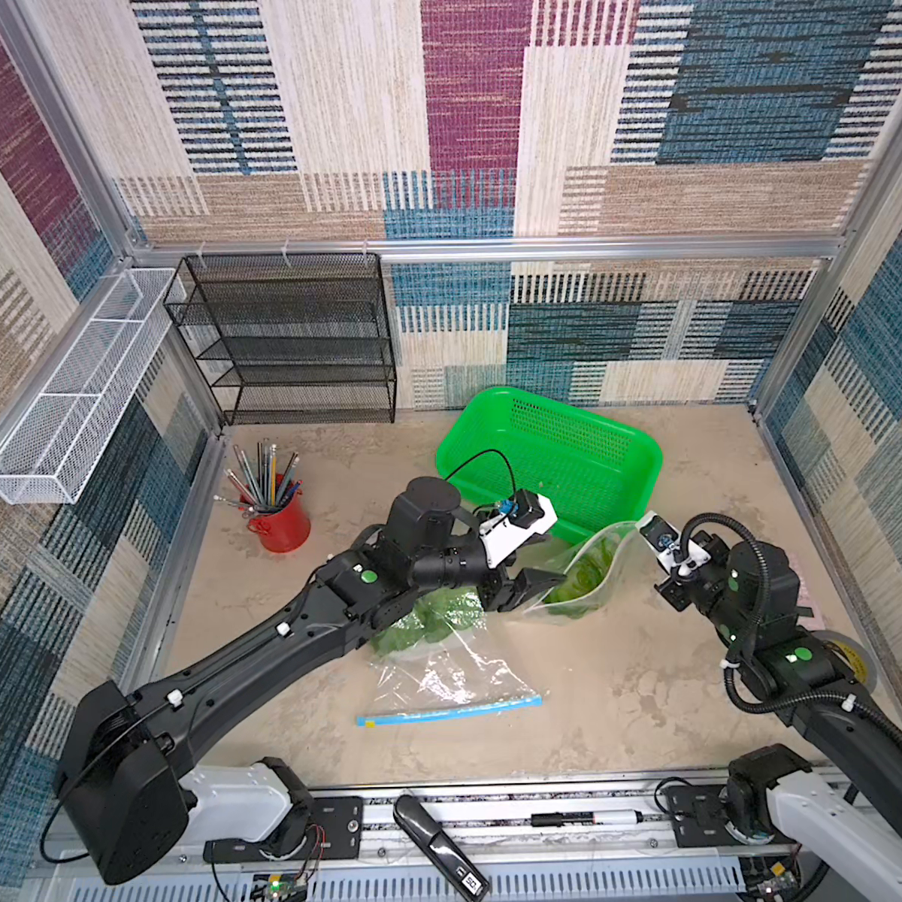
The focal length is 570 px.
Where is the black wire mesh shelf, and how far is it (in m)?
(276, 338), 1.114 m
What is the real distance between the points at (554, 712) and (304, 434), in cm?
73.0
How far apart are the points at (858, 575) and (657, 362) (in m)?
0.53
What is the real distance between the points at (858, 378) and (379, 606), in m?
0.90
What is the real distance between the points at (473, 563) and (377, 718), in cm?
34.9
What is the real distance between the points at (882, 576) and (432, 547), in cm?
78.8
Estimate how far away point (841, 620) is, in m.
0.94
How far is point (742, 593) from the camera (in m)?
0.60
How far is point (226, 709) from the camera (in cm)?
44.2
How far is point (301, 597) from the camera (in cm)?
52.7
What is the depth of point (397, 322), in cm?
109.6
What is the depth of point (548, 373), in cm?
119.9
